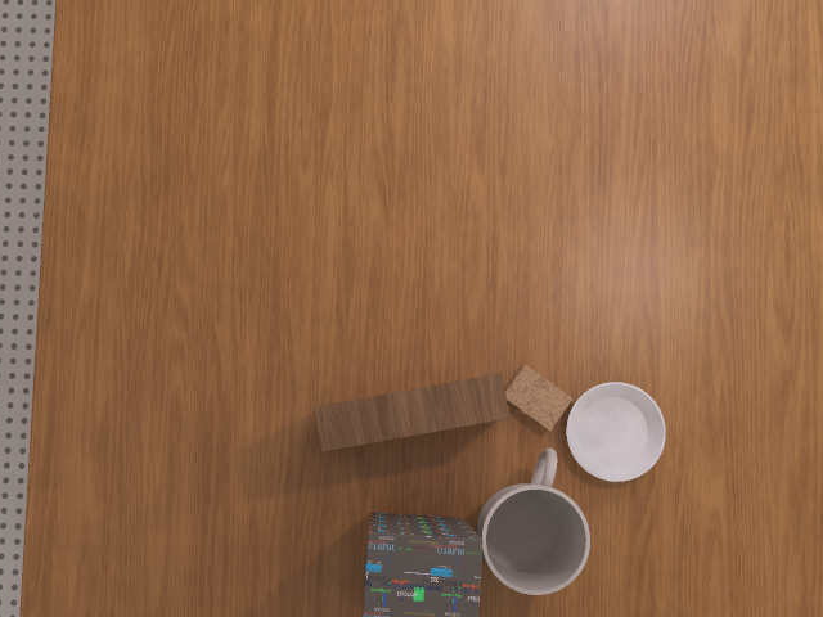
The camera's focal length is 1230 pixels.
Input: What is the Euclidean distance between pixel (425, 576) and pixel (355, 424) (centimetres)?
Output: 19 centimetres
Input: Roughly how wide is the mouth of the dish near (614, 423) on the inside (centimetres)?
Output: 9 centimetres
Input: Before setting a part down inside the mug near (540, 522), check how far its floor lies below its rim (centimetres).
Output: 12 centimetres
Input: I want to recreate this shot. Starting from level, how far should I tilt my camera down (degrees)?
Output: 84°
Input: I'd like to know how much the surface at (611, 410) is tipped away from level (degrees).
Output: 0°
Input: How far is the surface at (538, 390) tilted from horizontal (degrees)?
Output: 0°
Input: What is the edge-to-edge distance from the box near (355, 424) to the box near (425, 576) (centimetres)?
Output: 7 centimetres
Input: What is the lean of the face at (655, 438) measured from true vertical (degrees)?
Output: 36°
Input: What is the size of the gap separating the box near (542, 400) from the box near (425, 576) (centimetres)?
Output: 12 centimetres
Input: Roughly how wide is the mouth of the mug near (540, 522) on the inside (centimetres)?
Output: 9 centimetres
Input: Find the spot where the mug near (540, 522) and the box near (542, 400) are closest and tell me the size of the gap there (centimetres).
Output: 3 centimetres
